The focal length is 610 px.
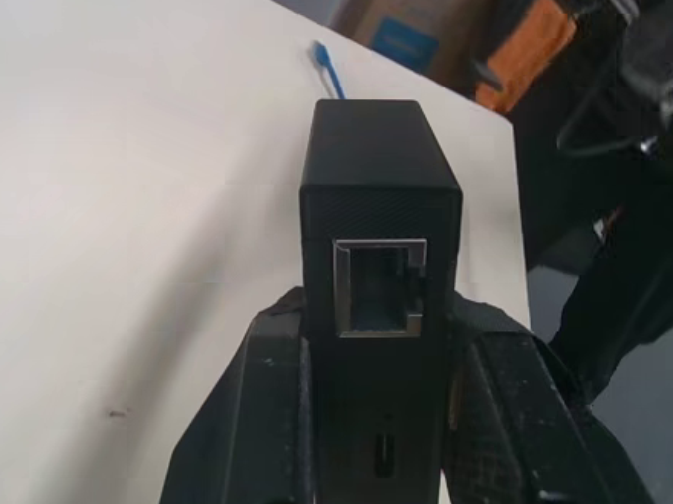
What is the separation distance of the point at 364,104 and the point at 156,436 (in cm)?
15.3

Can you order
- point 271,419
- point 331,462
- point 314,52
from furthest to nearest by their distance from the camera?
1. point 314,52
2. point 331,462
3. point 271,419

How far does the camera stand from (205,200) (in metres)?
0.327

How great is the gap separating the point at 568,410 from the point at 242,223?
27.2 centimetres

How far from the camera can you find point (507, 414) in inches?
2.50

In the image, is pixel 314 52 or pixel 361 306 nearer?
pixel 361 306

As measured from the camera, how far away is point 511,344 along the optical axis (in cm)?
7.4

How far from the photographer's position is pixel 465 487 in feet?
0.241

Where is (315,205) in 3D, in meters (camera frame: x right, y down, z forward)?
(-0.003, -0.006, 0.075)

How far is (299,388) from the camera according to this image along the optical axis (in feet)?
0.227

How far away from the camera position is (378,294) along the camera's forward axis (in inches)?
3.11

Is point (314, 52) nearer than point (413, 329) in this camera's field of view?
No

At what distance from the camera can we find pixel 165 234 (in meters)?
0.293

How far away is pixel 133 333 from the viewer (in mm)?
240

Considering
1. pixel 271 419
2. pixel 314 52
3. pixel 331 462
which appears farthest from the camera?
pixel 314 52

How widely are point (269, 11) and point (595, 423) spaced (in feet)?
2.008

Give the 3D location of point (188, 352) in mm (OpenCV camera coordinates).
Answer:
(-60, 41, 245)

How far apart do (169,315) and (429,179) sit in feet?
0.661

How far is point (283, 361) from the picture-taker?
7.3cm

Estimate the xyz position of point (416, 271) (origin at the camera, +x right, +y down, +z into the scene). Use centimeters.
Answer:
(1.0, 0.2, 7.7)

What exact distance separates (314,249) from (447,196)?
1.8 centimetres

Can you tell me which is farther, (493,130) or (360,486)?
(493,130)

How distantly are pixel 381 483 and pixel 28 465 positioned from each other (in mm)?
146
